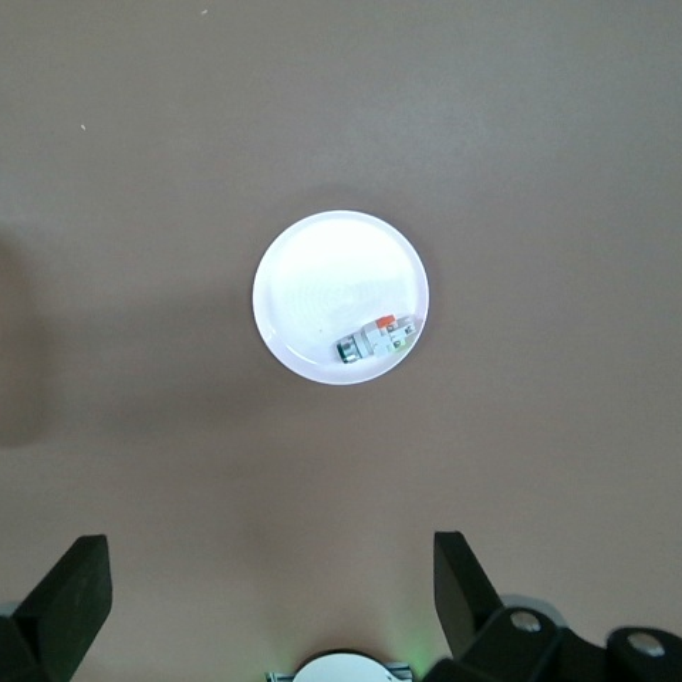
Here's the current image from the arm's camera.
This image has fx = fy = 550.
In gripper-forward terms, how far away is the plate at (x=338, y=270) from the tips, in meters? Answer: Around 0.43 m.
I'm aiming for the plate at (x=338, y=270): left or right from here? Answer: Right.
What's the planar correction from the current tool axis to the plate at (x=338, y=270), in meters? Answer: Right by 0.05 m; up by 0.09 m.
